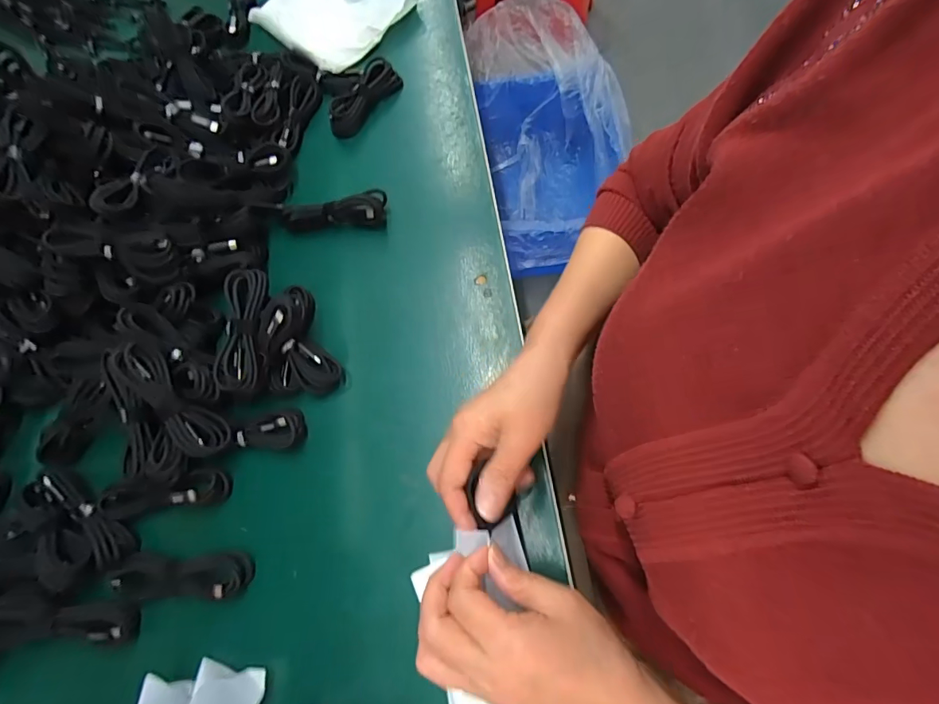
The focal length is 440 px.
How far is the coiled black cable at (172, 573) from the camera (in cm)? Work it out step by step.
Opposite edges: (107, 578), (255, 574)
Actual size ~ 11.9 cm
Size in pixels = sqrt((255 - 107)**2 + (578 - 574)**2) = 148 px
Distance from the camera = focal length * actual size / size in pixels = 440 * 11.9 / 148 = 35.4 cm
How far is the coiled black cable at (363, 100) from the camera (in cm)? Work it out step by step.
Opposite edges: (329, 111), (403, 82)
Actual size ~ 9.5 cm
Size in pixels = sqrt((403 - 329)**2 + (111 - 82)**2) = 79 px
Distance from the camera = focal length * actual size / size in pixels = 440 * 9.5 / 79 = 52.9 cm
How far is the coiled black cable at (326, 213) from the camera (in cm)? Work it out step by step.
Opposite edges: (279, 213), (386, 209)
Actual size ~ 11.4 cm
Size in pixels = sqrt((386 - 279)**2 + (213 - 209)**2) = 107 px
Distance from the camera = focal length * actual size / size in pixels = 440 * 11.4 / 107 = 46.9 cm
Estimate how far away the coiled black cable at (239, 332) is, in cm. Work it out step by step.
Opposite edges: (246, 269), (236, 397)
Actual size ~ 11.3 cm
Size in pixels = sqrt((246 - 236)**2 + (397 - 269)**2) = 128 px
Distance from the camera = focal length * actual size / size in pixels = 440 * 11.3 / 128 = 38.8 cm
